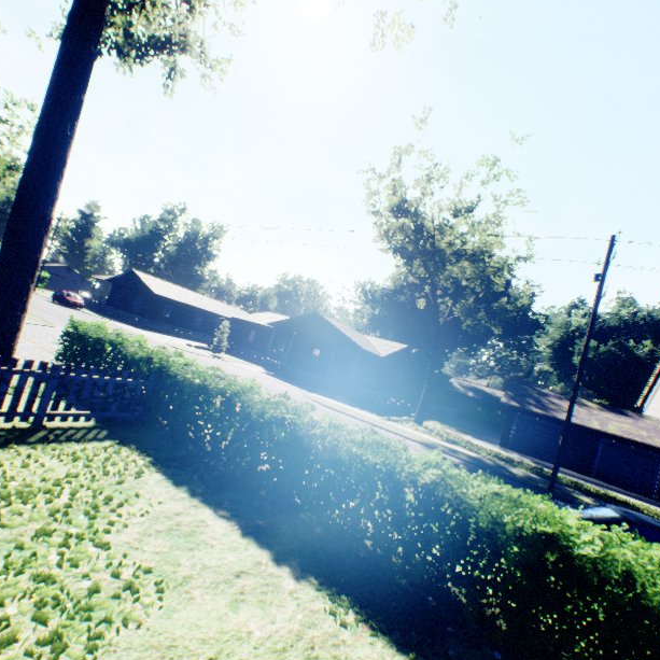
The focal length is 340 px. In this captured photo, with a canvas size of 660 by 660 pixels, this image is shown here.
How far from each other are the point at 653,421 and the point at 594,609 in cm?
3170

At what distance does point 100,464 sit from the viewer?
19.7 ft

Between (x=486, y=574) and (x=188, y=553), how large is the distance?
3.91 meters

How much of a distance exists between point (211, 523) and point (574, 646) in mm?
4845

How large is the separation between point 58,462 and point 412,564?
592 cm

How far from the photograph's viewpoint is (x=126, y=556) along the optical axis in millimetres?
4016

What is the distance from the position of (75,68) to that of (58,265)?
270 ft

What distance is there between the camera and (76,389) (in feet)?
23.9

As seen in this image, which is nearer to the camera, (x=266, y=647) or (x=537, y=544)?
(x=266, y=647)

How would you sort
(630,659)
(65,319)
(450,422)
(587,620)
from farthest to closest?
(450,422), (65,319), (587,620), (630,659)

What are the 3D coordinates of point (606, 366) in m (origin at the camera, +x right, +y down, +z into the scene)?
(40.78, 5.50, 50.89)

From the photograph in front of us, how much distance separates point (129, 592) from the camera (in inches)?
140

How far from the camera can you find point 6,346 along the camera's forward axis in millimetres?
6397

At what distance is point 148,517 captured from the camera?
4917mm

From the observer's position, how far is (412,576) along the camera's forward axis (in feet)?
17.8

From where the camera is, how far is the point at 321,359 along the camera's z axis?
37.8 m

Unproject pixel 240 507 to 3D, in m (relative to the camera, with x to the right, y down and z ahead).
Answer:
(-1.56, 3.12, 5.96)

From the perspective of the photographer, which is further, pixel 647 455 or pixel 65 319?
pixel 65 319

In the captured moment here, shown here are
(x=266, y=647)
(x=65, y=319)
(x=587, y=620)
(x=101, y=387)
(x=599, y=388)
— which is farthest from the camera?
(x=599, y=388)

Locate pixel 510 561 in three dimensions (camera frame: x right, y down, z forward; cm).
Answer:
(233, 299, 439)

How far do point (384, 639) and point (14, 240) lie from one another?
28.2 feet

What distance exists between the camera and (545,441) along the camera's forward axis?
26.4m

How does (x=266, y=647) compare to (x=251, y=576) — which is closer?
(x=266, y=647)
